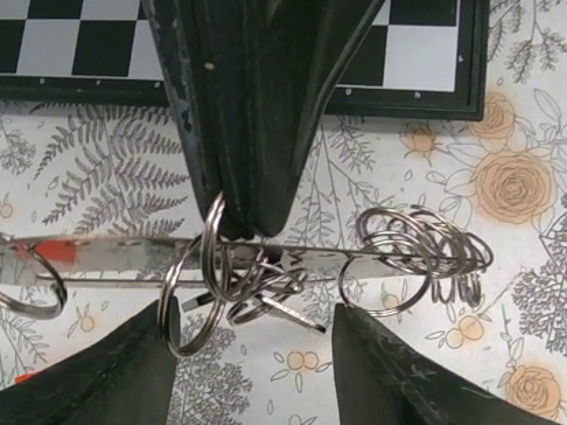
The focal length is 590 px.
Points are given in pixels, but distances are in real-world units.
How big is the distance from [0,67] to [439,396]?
1.130 ft

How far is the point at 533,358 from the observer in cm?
29.5

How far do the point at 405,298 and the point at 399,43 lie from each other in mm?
135

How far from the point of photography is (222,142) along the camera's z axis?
0.095m

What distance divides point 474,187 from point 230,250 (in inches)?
9.25

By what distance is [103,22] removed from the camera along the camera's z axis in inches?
13.63

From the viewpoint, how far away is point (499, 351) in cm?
29.7

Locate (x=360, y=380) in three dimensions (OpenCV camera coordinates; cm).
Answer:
(1.4, 3.1, 10.8)

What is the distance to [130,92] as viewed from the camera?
1.096ft

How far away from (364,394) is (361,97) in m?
0.233

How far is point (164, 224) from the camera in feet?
1.098

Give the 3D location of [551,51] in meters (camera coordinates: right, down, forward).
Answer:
(0.145, -0.087, 0.330)

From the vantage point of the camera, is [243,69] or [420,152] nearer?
[243,69]

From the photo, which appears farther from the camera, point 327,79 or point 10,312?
point 10,312

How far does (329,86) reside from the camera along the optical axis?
4.52 inches

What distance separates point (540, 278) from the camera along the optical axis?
0.303 meters

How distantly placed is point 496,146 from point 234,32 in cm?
26.3

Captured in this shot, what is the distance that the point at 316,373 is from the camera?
12.04 inches

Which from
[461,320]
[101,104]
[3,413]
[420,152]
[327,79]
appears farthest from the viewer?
[101,104]

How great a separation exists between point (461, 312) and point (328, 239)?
0.078m

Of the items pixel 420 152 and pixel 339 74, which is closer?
pixel 339 74

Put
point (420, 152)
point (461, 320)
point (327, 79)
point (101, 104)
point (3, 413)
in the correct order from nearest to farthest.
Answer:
point (3, 413), point (327, 79), point (461, 320), point (420, 152), point (101, 104)

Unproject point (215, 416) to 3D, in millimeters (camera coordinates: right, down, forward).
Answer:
(-37, 109, 307)
